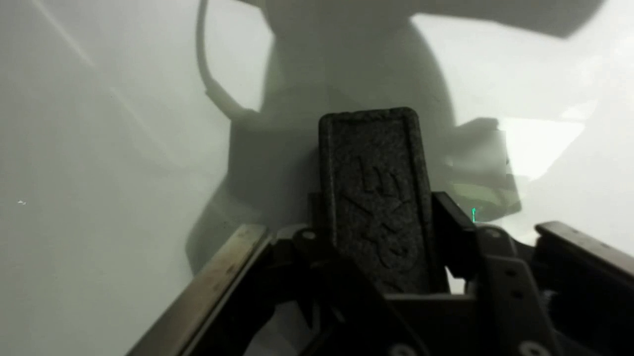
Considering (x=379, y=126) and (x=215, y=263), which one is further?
(x=379, y=126)

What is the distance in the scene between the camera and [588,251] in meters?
0.111

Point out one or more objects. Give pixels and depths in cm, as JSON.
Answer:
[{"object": "dark block", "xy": [375, 196], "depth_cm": 16.3}]

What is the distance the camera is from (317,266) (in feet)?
0.328

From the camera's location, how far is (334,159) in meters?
0.167

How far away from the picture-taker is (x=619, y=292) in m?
0.096

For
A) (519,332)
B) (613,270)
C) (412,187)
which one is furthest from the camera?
(412,187)

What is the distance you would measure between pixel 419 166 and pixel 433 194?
1.4 cm

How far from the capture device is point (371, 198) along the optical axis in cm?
16.3

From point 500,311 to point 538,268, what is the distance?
45 mm

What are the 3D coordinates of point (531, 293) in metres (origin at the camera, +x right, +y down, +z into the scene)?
(0.053, 0.028, 0.089)

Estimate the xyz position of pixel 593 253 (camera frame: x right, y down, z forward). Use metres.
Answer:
(0.084, 0.023, 0.110)

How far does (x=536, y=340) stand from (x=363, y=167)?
10.5 cm

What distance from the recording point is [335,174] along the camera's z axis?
0.165 m

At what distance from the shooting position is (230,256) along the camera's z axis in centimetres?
10.9

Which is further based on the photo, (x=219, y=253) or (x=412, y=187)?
(x=412, y=187)

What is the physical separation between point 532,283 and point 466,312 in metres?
0.019

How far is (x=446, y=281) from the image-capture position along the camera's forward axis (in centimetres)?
14.6
